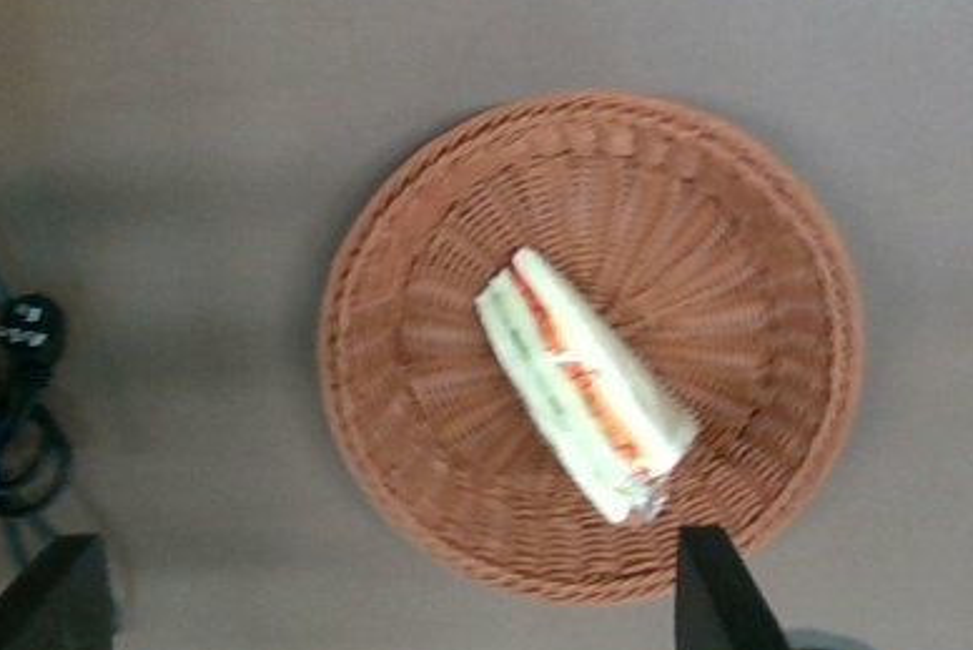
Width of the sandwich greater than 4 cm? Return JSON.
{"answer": true}
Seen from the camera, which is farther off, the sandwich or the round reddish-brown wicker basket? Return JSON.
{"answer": "round reddish-brown wicker basket"}
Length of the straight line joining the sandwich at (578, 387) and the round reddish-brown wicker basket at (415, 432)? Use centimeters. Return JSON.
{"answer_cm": 13.1}
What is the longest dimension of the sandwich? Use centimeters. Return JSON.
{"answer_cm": 14.3}
